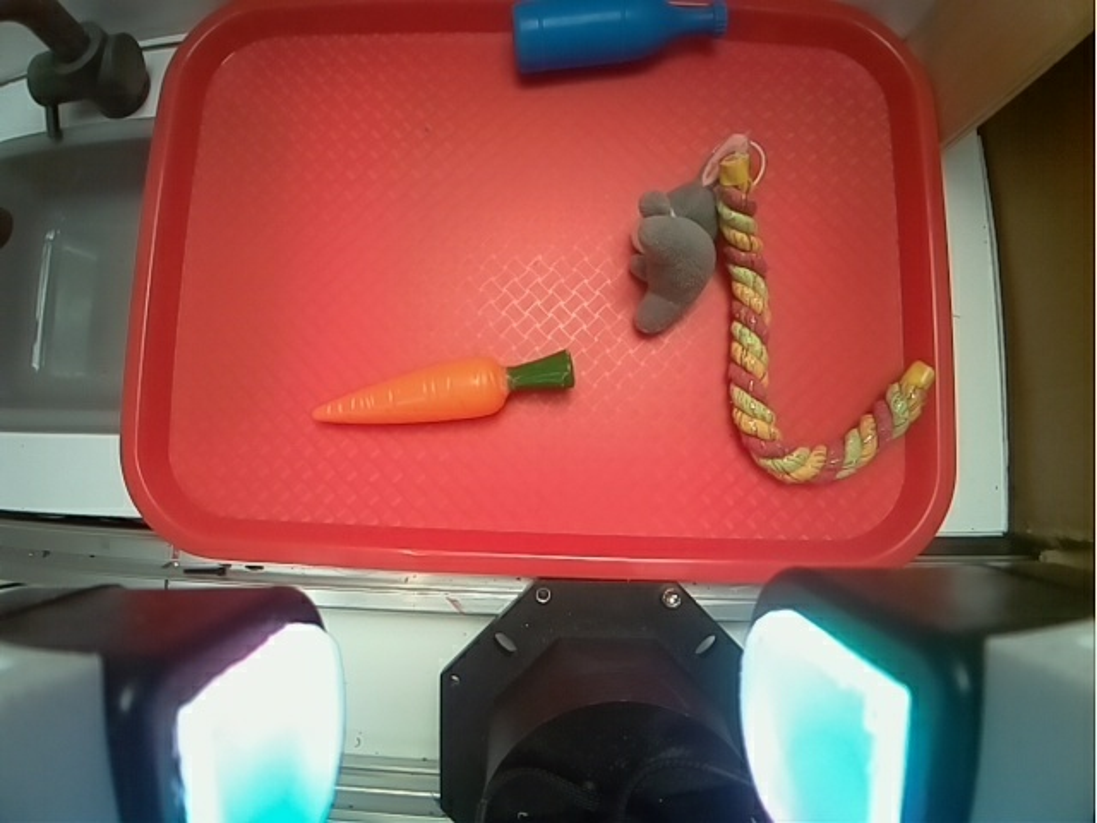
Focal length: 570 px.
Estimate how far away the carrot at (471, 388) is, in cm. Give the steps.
True span ≈ 12.2 cm
Edges: (327, 403), (572, 379)
Apparent span = √((572 - 327)² + (403 - 379)²) = 246 px
Depth = focal length · true span / apparent span = 570 · 12.2 / 246 = 28.3 cm
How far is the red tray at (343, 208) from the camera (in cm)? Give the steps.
True span ≈ 41.2 cm
Edges: (134, 292), (947, 292)
Apparent span = 947 - 134 = 813 px
Depth = focal length · true span / apparent span = 570 · 41.2 / 813 = 28.9 cm
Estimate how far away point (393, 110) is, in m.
0.296
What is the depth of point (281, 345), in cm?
29.0
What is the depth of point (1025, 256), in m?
0.276
